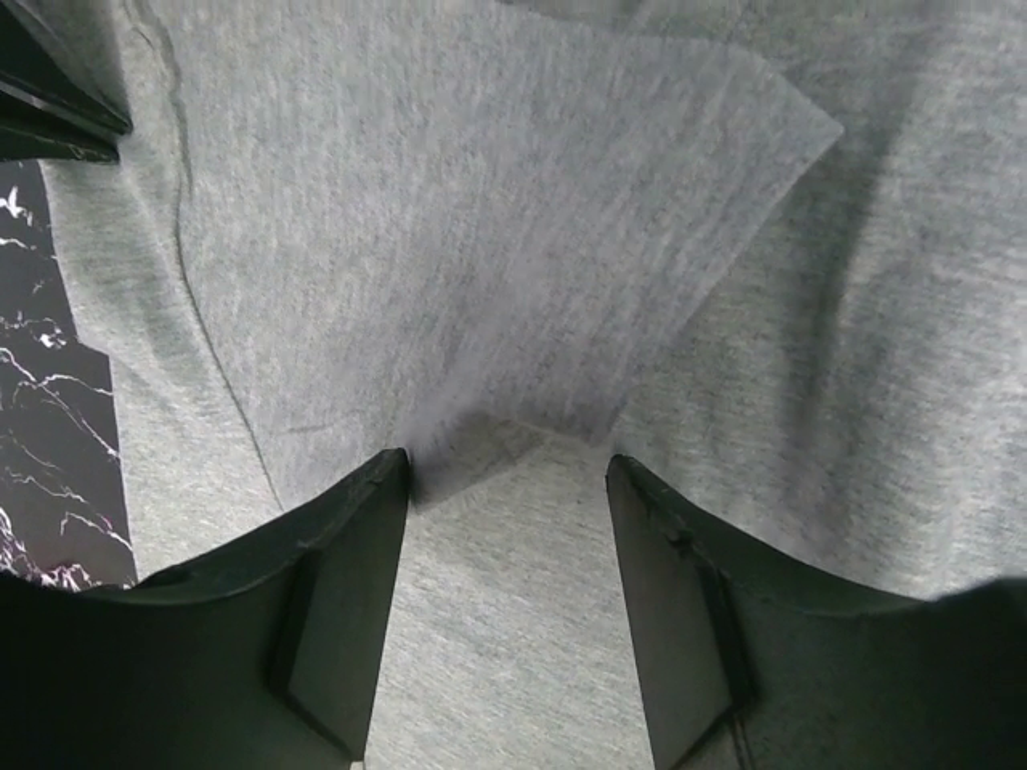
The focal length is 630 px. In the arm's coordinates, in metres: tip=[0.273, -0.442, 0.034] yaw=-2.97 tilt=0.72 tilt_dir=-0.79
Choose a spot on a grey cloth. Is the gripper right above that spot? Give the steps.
Grey cloth: at (426, 228)
Spot straight below the gripper: (533, 451)
Gap right in the picture ≈ -0.030 m
Gap up in the picture ≈ 0.055 m
Picture right, in the arm's axes = (cos(yaw), sin(yaw)) = (cos(-2.97), sin(-2.97)) = (-0.985, -0.171)
Picture up, in the arm's axes = (-sin(yaw), cos(yaw)) = (0.171, -0.985)
Move = gap right × picture right + gap up × picture up = -0.030 × (-0.985, -0.171) + 0.055 × (0.171, -0.985) = (0.039, -0.049) m
Goal = tip + move = (0.273, -0.442) + (0.039, -0.049) = (0.312, -0.491) m
Length of the move = √(0.039² + (-0.049)²) = 0.063 m
Lined up (within 0.02 m)? 0.063 ≥ 0.02, so no
